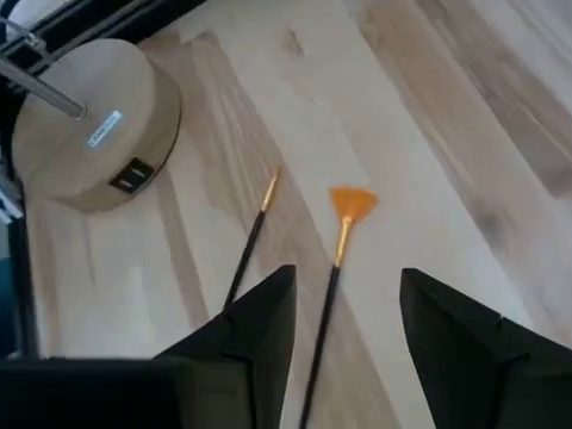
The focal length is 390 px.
Tell which is farther away: the spot at pixel (113, 84) or the thinner brush located at (250, 238).
[1] the thinner brush located at (250, 238) [2] the spot at pixel (113, 84)

2

So how far away from us is the fan-tipped brush located at (341, 244) in this picture?
[1] 24.2 cm [2] 49.9 cm

1

Give me the range from the camera to the spot at pixel (370, 360).
[1] 21.7 cm [2] 46.0 cm

1

